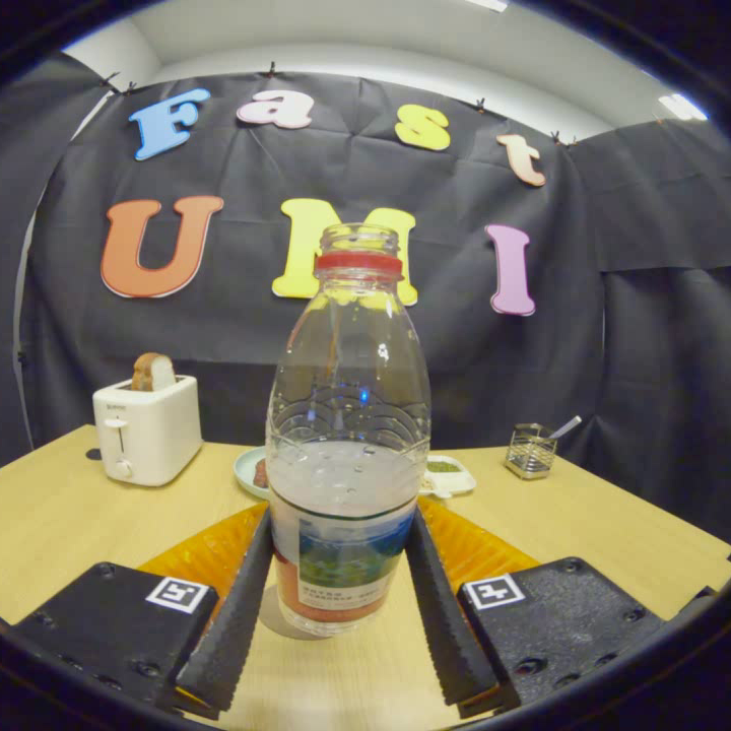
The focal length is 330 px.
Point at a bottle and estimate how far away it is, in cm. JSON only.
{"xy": [347, 435], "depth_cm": 9.2}
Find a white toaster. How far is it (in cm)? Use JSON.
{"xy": [148, 419], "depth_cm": 43.4}
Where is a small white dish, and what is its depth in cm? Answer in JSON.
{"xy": [248, 455], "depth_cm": 59.5}
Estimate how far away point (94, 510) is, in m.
0.32
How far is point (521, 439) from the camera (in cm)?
61.6
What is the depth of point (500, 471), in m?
0.60
